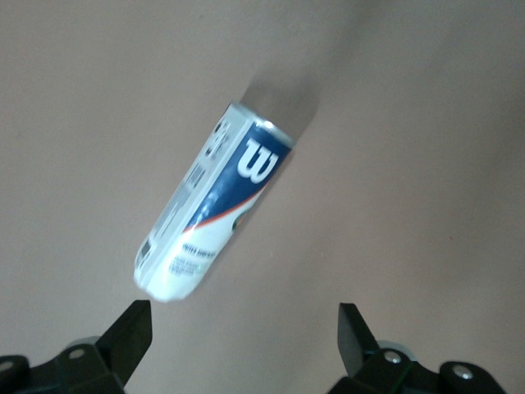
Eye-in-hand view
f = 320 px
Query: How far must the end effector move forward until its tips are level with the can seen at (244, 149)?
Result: ~12.3 centimeters
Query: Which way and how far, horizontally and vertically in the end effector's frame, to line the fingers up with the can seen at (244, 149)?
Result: left by 0.8 centimeters and up by 9.6 centimeters
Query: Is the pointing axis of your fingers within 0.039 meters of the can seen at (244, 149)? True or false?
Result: false
